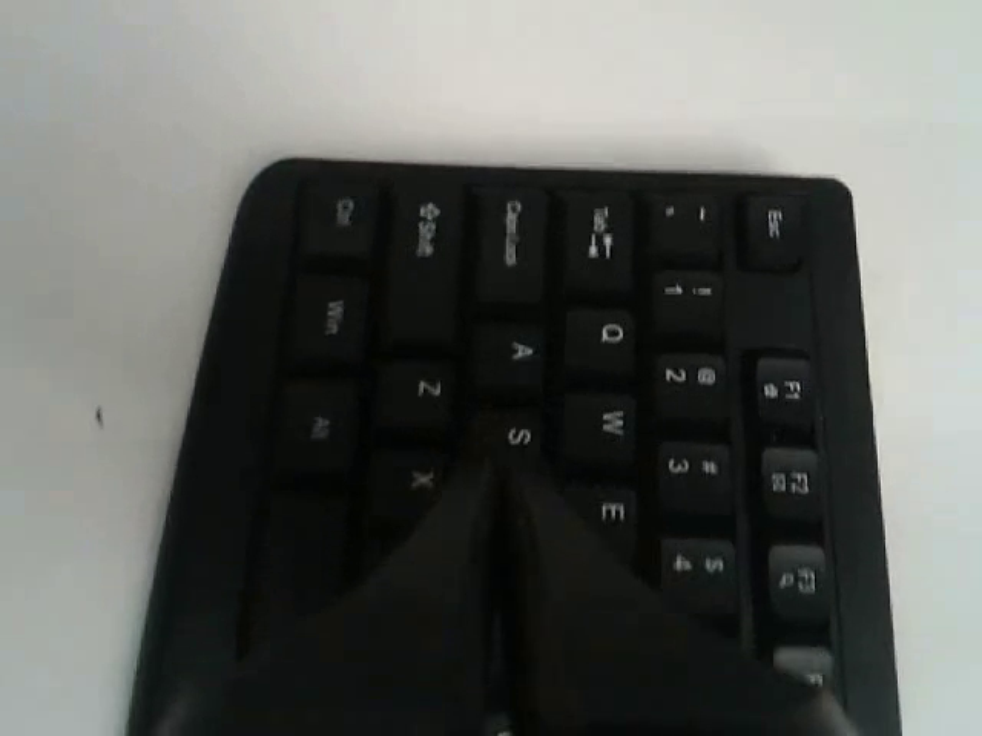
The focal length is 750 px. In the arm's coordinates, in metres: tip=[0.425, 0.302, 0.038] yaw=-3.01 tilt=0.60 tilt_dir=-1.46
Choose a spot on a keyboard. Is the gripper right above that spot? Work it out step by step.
Keyboard: pixel (649, 333)
Spot straight below the gripper: (488, 542)
Error right in the picture ≈ 0.033 m
Error up in the picture ≈ 0.043 m
Picture right, in the arm's axes = (cos(yaw), sin(yaw)) = (cos(-3.01), sin(-3.01)) = (-0.991, -0.131)
Picture up, in the arm's axes = (-sin(yaw), cos(yaw)) = (0.131, -0.991)
Move = error right × picture right + error up × picture up = 0.033 × (-0.991, -0.131) + 0.043 × (0.131, -0.991) = (-0.027, -0.047) m
New position = tip + move = (0.425, 0.302) + (-0.027, -0.047) = (0.398, 0.255) m
Length of the move = √((-0.027)² + (-0.047)²) = 0.054 m
Lined up (within 0.02 m)? 0.054 ≥ 0.02, so no
